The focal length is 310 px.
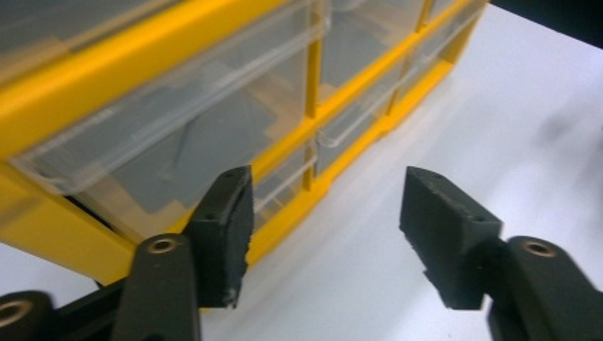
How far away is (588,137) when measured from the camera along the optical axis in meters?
0.340

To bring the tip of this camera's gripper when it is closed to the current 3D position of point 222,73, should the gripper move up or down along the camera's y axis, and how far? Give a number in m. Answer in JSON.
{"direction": "up", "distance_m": 0.042}

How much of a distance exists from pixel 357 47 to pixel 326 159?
10.5 cm

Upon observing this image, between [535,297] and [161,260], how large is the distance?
0.229 feet

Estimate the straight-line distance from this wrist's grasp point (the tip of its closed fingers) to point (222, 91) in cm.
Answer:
5.4

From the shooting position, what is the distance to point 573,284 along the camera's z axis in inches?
2.22

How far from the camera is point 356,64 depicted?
19.8 cm

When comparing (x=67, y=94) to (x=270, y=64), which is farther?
(x=270, y=64)

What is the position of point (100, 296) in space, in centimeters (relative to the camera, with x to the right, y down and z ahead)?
(-4.1, 2.6, 6.3)

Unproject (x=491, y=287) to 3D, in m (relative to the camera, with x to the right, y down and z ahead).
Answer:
(0.045, 0.028, 0.072)

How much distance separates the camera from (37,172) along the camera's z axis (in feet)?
0.269

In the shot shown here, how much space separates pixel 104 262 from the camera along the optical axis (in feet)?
0.391

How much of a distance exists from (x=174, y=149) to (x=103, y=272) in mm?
57

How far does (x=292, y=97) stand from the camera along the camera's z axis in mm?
164

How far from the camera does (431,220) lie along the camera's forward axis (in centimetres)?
8.5

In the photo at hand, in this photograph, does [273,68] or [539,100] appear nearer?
[273,68]

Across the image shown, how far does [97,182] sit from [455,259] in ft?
0.366

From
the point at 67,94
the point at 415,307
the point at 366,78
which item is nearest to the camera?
the point at 67,94

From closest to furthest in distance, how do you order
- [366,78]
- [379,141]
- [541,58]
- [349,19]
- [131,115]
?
[131,115], [349,19], [366,78], [379,141], [541,58]

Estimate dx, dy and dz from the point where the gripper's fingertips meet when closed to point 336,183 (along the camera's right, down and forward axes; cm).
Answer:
(2.5, 0.8, 19.4)

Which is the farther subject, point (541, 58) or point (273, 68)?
point (541, 58)

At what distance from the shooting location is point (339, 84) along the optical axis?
0.198 metres

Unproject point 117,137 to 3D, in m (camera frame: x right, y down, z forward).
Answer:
(-0.057, -0.010, 0.095)

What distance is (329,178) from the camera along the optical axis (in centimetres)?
28.3

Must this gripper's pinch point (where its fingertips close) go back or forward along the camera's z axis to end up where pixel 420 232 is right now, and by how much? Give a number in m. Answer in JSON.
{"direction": "back", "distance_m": 0.021}

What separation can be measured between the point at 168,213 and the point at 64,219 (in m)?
0.052

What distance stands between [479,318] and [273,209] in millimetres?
186
